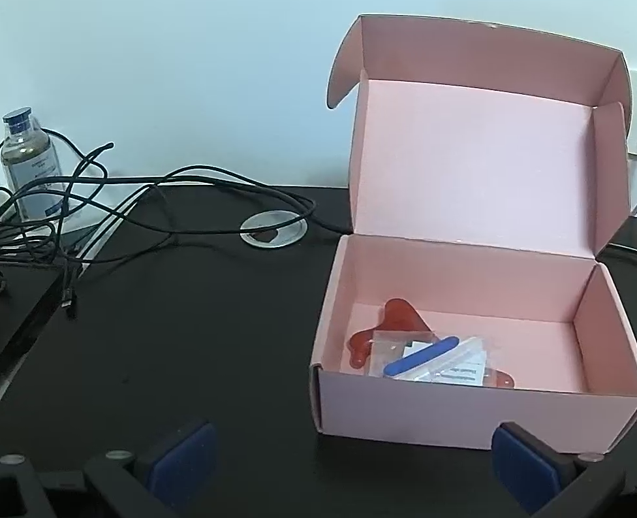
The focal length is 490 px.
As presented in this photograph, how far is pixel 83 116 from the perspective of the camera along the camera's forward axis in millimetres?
510

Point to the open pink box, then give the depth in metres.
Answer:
(483, 408), 0.223 metres

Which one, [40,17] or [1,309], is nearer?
[1,309]

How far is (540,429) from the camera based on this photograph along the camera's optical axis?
8.89 inches

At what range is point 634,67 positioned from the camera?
15.15 inches

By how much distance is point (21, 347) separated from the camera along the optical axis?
1.121 ft

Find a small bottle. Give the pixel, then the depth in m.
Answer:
(23,146), 0.489 m

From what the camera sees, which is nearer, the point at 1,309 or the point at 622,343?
the point at 622,343

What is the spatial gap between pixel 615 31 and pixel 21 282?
61.0 centimetres

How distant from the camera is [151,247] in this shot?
416 millimetres

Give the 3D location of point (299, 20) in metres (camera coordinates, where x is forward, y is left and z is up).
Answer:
(0.427, 0.021, 0.229)

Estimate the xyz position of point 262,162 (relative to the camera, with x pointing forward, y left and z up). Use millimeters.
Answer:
(513, 60, 103)

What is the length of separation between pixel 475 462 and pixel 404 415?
0.052 metres

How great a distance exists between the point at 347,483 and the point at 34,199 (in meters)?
0.492

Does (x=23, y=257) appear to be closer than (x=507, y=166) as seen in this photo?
No

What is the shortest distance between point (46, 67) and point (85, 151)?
0.119m

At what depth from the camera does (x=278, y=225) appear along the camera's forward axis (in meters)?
0.407

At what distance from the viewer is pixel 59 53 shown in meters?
0.469

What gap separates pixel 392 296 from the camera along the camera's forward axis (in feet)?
1.098
